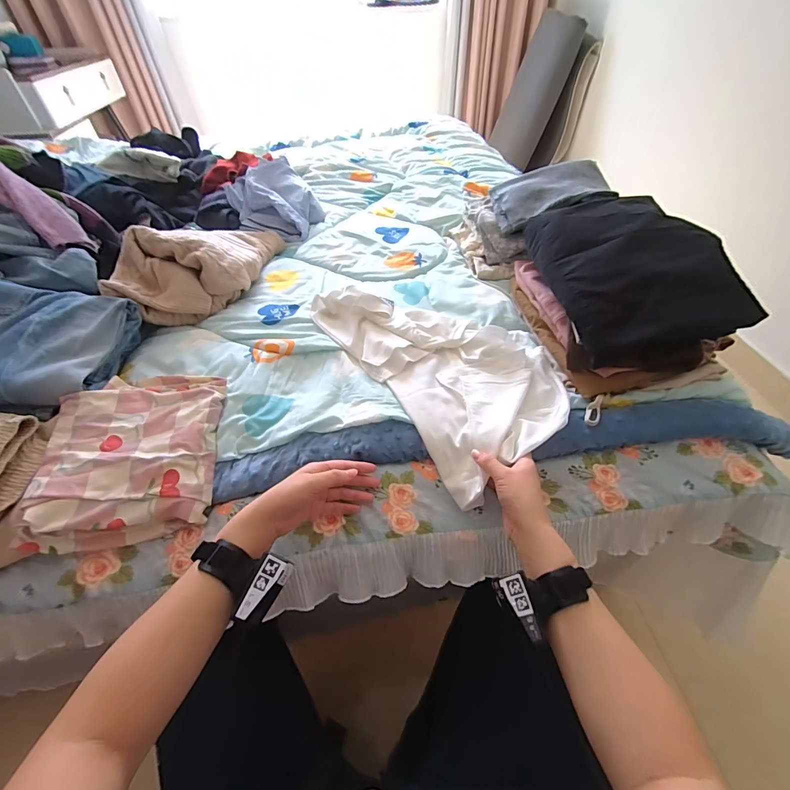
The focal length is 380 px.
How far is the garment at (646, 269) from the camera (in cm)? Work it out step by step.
Opposite edges: (594, 193), (680, 351)
True size ≈ 29.5 cm
Size in pixels = √((680 − 594)² + (351 − 193)²) = 180 px
Distance = focal length × true size ÷ size in pixels = 380 × 29.5 ÷ 180 = 62.3 cm
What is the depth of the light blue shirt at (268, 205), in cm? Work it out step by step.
Opposite edges: (248, 170), (302, 241)
True size ≈ 25.0 cm
Size in pixels = √((302 − 248)² + (241 − 170)²) = 89 px
Distance = focal length × true size ÷ size in pixels = 380 × 25.0 ÷ 89 = 106.7 cm
